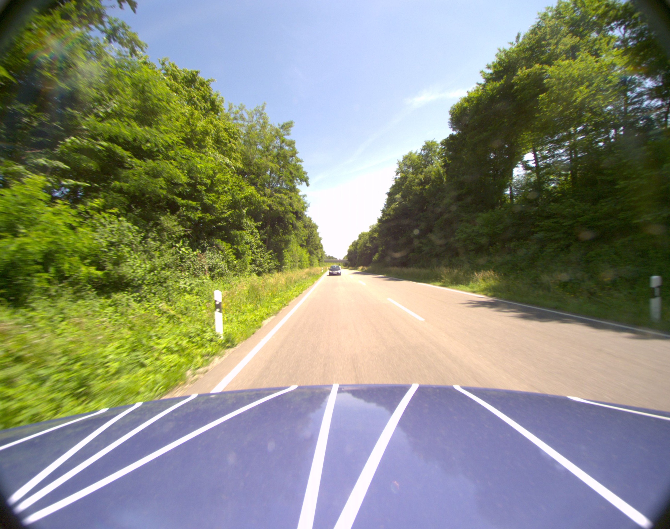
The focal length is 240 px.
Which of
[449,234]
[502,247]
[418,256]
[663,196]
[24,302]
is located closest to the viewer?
[24,302]

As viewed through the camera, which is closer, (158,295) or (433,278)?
(158,295)

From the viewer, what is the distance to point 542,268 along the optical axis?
12.3m

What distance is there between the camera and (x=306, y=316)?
7.81 meters

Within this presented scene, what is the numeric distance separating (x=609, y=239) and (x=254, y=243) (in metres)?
19.9

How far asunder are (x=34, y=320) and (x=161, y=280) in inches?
143

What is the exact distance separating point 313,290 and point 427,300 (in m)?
7.86

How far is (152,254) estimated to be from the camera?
8.14m

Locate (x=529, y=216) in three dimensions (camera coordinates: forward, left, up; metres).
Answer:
(14.74, -12.10, 3.15)

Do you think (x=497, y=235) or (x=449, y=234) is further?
(x=449, y=234)

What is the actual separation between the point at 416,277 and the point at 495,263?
7.26 metres

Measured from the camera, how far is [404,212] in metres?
36.7

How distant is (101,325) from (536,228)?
20123 millimetres

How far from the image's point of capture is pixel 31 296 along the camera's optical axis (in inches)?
179

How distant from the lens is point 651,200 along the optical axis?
30.5 ft

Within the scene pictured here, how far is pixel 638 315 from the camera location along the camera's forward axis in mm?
5778

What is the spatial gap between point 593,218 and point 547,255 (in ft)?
7.97

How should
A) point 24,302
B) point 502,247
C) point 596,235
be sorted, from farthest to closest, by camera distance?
point 502,247 > point 596,235 > point 24,302

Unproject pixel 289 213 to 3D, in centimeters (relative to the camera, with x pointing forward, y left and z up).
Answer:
(2062, 412, 467)

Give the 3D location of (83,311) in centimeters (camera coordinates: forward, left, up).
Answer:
(541, 582, -102)

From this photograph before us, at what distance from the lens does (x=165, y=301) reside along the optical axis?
766 centimetres

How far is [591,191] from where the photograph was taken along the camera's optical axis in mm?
12000

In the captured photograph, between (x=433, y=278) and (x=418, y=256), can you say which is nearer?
(x=433, y=278)
